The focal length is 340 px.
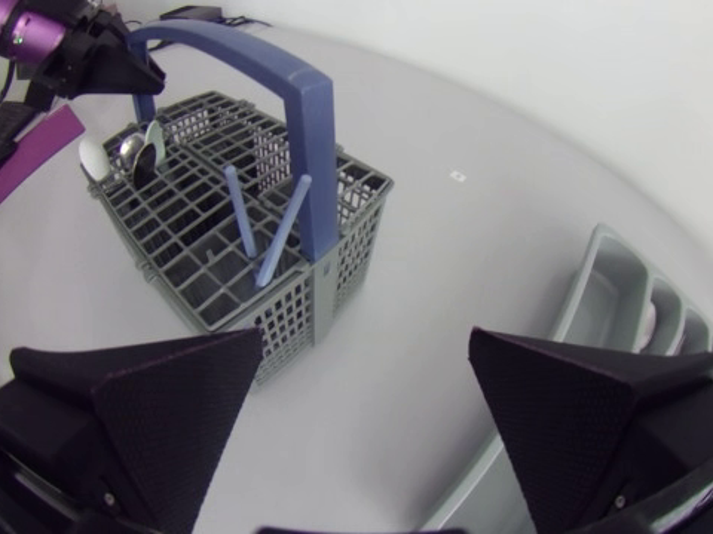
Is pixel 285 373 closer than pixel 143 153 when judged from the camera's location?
No

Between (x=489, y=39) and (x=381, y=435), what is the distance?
2.049 feet

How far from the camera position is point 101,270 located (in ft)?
0.958

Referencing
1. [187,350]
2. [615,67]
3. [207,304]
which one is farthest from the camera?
[615,67]

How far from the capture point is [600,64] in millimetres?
368

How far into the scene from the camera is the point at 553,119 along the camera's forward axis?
50.0cm

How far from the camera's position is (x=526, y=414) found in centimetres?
6.9

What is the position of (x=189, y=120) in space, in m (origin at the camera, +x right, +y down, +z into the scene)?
(-0.147, -0.125, 0.248)

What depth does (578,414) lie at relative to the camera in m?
0.050

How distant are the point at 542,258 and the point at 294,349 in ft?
0.928

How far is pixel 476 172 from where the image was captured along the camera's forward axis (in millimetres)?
413

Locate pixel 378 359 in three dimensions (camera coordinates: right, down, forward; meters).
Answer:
(0.017, 0.076, 0.270)

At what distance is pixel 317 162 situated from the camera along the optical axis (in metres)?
0.127

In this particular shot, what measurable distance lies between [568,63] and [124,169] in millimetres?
628

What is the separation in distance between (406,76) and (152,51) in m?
0.703

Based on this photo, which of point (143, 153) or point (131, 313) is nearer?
point (143, 153)

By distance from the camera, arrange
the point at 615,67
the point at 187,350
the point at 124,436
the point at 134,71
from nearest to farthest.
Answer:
the point at 124,436
the point at 187,350
the point at 134,71
the point at 615,67

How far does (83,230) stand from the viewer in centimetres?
31.9

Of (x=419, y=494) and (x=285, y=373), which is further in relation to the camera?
(x=285, y=373)

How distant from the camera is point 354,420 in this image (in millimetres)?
241

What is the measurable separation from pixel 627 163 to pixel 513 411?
0.623 metres

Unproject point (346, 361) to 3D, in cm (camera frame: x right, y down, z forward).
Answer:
(-0.8, 7.7, 26.7)

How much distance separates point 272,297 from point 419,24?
0.636 metres
